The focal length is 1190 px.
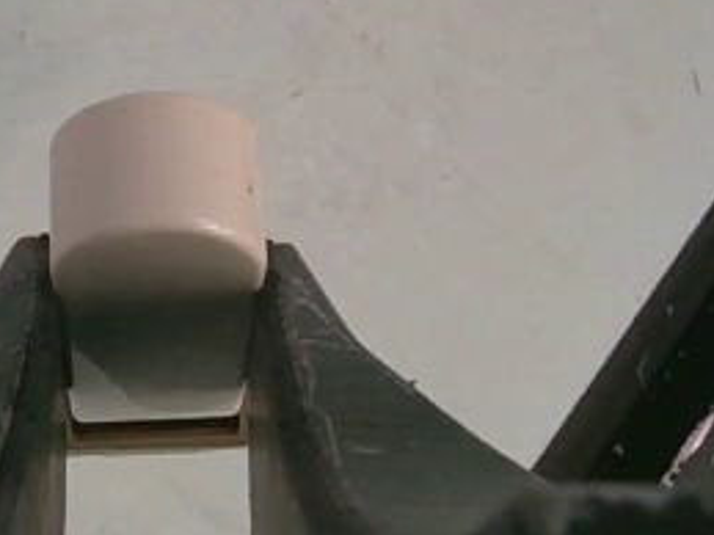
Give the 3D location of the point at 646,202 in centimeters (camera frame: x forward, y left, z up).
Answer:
(33.2, -7.6, 1.8)

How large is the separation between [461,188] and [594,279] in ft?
0.152

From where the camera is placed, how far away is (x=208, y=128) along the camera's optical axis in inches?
4.88

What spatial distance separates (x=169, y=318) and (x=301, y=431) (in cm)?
2.8

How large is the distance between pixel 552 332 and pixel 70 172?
0.715 feet

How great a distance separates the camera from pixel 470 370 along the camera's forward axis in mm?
314

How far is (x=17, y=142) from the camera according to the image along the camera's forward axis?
0.843 ft

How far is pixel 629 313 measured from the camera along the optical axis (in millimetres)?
333

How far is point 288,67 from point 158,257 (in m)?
0.171

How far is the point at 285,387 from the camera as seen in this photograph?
99 millimetres

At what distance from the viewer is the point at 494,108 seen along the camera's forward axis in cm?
30.9

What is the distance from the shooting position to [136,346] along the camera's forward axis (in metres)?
0.105

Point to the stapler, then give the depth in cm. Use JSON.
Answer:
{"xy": [158, 177], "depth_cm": 11.9}

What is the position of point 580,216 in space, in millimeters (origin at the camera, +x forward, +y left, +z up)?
(324, -57, 14)

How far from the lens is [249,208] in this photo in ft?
0.409
